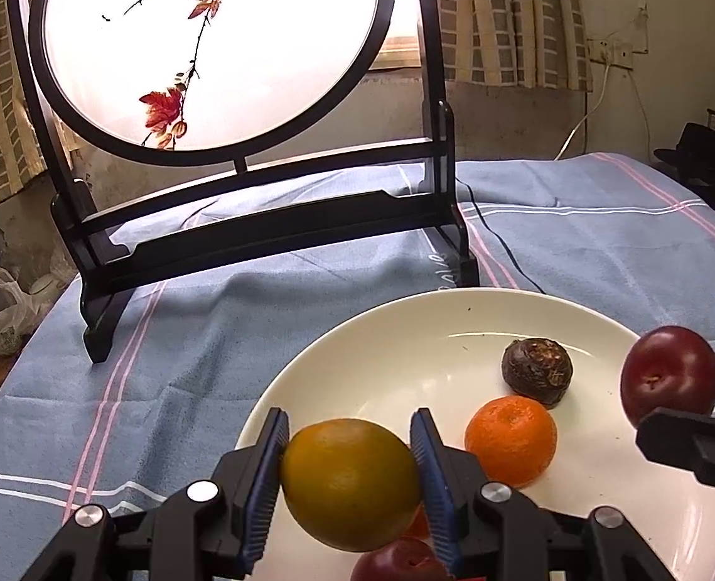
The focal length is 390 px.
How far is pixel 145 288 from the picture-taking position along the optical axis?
37.3 cm

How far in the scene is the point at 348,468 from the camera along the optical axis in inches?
3.41

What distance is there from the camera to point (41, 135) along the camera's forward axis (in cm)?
23.6

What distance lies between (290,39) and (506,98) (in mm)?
873

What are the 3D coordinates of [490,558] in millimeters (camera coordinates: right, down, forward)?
(27, 52, 60)

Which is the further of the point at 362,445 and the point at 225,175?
the point at 225,175

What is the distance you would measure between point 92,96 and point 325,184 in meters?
0.333

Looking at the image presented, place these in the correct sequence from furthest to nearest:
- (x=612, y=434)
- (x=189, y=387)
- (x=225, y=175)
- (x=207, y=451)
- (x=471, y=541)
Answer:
(x=225, y=175) → (x=189, y=387) → (x=207, y=451) → (x=612, y=434) → (x=471, y=541)

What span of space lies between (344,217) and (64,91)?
10.93 inches

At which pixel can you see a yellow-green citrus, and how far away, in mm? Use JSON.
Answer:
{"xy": [351, 483], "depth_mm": 84}

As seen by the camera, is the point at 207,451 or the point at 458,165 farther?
the point at 458,165

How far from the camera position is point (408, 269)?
34.8 centimetres

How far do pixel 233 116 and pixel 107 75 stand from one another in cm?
11.7

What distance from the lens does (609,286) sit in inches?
11.54

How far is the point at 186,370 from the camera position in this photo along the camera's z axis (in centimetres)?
25.0

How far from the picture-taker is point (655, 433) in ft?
0.274

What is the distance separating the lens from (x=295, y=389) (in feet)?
0.680

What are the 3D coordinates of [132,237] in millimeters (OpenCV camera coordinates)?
(-313, -81, 472)
